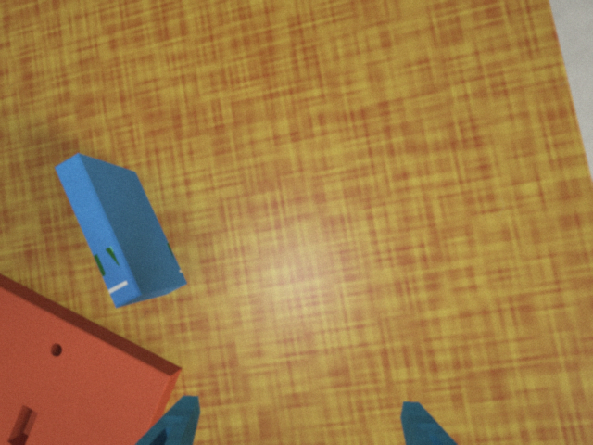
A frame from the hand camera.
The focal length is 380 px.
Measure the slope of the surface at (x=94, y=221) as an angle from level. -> 0°
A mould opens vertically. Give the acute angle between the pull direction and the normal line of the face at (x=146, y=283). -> 90°
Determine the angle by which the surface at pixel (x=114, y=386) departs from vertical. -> 90°
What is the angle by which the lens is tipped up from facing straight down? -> 9°
